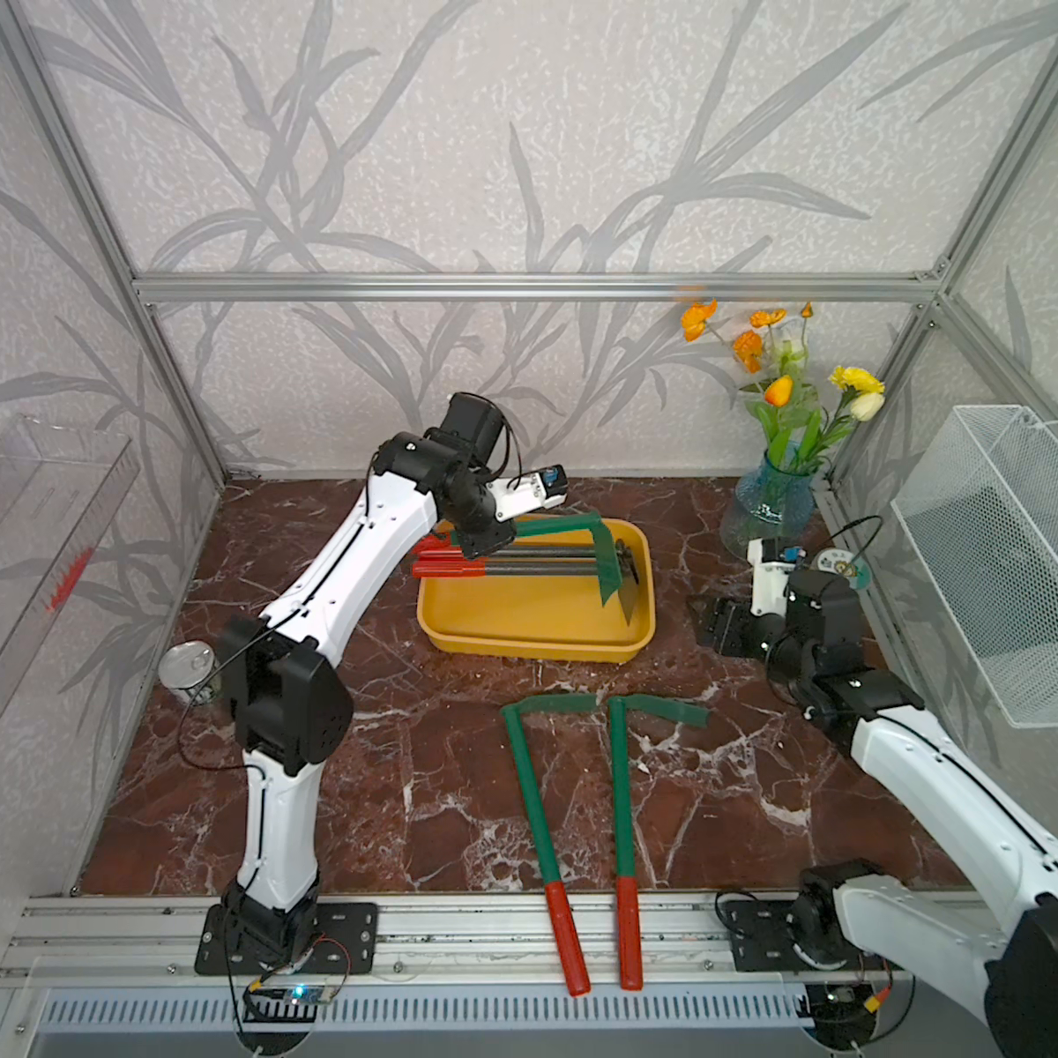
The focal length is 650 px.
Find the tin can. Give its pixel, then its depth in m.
(189, 668), 0.919 m
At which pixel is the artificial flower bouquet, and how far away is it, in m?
(799, 425), 0.958 m
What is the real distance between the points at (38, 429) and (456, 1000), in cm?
81.9
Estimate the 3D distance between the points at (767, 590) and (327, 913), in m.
0.637
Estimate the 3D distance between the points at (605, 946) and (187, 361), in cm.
104.9
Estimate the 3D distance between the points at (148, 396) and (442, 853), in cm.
82.8
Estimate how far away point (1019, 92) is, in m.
0.789
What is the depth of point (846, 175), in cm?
87.1
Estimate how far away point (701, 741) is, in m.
0.909
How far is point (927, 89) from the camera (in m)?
0.794
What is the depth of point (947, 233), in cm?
91.8
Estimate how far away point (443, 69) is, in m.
0.776
